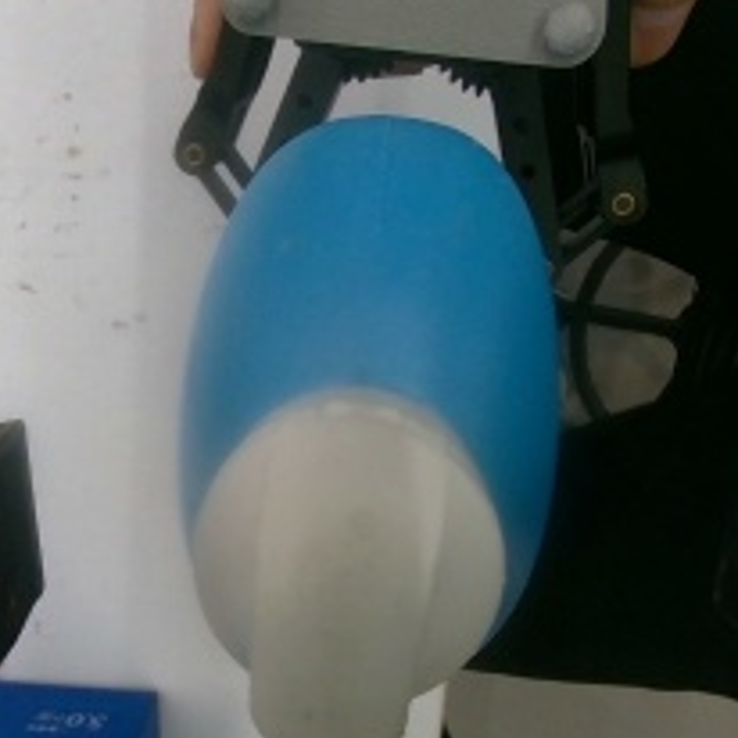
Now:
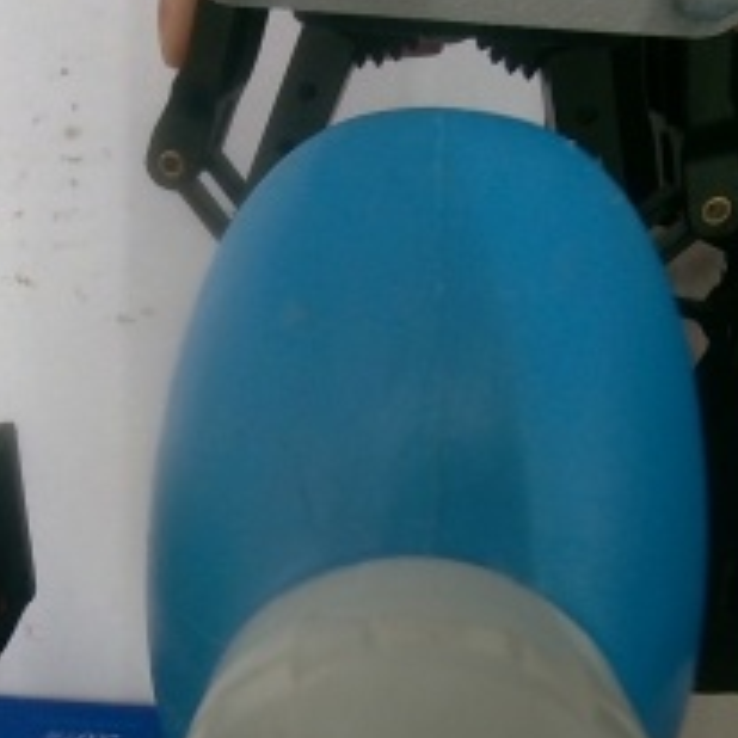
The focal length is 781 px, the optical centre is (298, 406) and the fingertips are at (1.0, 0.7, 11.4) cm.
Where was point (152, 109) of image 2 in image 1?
[157, 126]
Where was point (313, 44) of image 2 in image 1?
[309, 65]
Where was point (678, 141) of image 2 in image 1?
[593, 148]
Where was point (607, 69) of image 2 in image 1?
[537, 91]
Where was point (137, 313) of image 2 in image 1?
[131, 319]
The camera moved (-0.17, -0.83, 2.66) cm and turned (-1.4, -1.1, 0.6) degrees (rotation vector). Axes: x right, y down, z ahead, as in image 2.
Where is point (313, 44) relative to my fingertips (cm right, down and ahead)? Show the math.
Match in image 1: (309, 65)
Lens distortion: small
Corrected for the turn = (309, 65) rotated by (1.4, 1.1, -0.6) degrees = (320, 42)
Shift in x = 320 - 313 = 7 px, too small to triangulate
Depth ≈ 17.1 cm
Right of the camera = (x - centre x) · depth / focal length = (313 - 298) · 17.1 / 781 = 0.3 cm
Down from the camera = (y - centre y) · depth / focal length = (44 - 406) · 17.1 / 781 = -7.9 cm
From the fingertips = (right, down, depth) - fingertips = (0.3, -7.9, 17.1) - (1.0, 0.7, 11.4) = (-0.7, -8.6, 5.7) cm
Between the fingers? no
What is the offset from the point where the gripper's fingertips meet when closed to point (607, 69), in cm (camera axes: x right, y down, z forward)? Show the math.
Match in image 1: (537, 91)
Lens distortion: small
Corrected for the turn = (537, 91) rotated by (1.4, 1.1, -0.6) degrees = (553, 64)
Shift in x = 553 - 607 = -54 px
Pixels from centre = 553 - 298 = 255 px
Depth = (focal length · move right - pixels from centre · move ahead) / shift = (781 · (-0.17) - 255 · 2.66) / (-54) = (-132.77 - 678.3) / (-54) = -811.07 / (-54) = 15.0 cm
Right of the camera = (x - centre x) · depth / focal length = (607 - 298) · 15.0 / 781 = 5.9 cm
Down from the camera = (y - centre y) · depth / focal length = (69 - 406) · 15.0 / 781 = -6.5 cm
From the fingertips = (right, down, depth) - fingertips = (5.9, -6.5, 15.0) - (1.0, 0.7, 11.4) = (4.9, -7.2, 3.6) cm
Between the fingers? no
